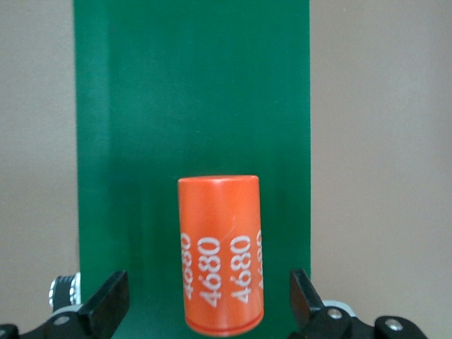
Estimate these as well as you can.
Q1. A robot ignoring depth compares the image sizes of the dark-green conveyor belt seen at (191, 106) and the orange cylinder seen at (220, 254). Would it overestimate or underestimate the true size of the orange cylinder seen at (220, 254) relative to the dark-green conveyor belt seen at (191, 106)?
Options: overestimate | underestimate
A1. overestimate

Q2. If the two were slid sideways, each keeping its distance from the camera, until they overlapped in the picture, which of the orange cylinder seen at (220, 254) or the dark-green conveyor belt seen at (191, 106) would be partly hidden?
Options: the orange cylinder | the dark-green conveyor belt
A2. the dark-green conveyor belt

